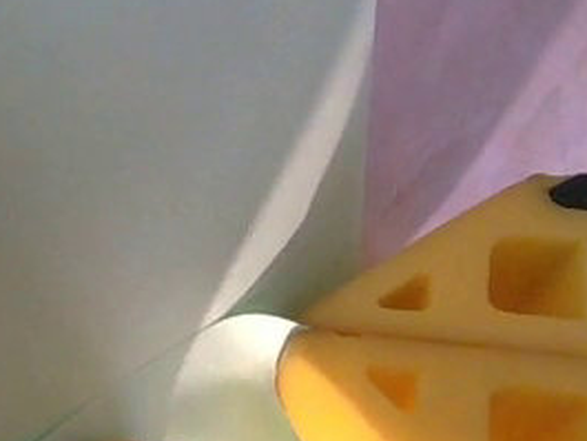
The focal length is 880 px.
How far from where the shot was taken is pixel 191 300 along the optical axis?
97 millimetres

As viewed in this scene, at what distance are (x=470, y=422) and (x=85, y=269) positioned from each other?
44 mm

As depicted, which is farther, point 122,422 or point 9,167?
point 122,422

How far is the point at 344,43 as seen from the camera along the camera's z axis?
0.107m

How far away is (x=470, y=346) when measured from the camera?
10.3 centimetres

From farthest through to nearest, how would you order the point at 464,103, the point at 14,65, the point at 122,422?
1. the point at 464,103
2. the point at 122,422
3. the point at 14,65

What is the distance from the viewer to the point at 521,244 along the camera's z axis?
0.368 feet

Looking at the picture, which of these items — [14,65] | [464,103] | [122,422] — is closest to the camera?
[14,65]

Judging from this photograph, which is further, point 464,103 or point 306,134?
point 464,103

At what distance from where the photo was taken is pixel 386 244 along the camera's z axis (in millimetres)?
131

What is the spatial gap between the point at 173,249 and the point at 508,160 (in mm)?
83

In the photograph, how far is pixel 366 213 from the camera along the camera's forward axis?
0.124 metres

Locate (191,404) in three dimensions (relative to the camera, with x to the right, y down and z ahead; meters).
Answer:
(-0.012, 0.021, 0.102)

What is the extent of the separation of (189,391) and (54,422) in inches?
0.78

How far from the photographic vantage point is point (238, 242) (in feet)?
0.329

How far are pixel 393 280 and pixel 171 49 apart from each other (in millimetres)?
42

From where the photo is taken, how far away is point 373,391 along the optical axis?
99 mm

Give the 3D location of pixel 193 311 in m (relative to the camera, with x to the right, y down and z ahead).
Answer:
(-0.011, 0.010, 0.097)

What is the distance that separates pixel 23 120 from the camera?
7.1 cm

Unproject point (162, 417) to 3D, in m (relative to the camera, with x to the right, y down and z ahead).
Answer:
(-0.015, 0.022, 0.098)

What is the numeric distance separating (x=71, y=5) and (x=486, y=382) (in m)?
0.059

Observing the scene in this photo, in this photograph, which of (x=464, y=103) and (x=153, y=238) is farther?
(x=464, y=103)
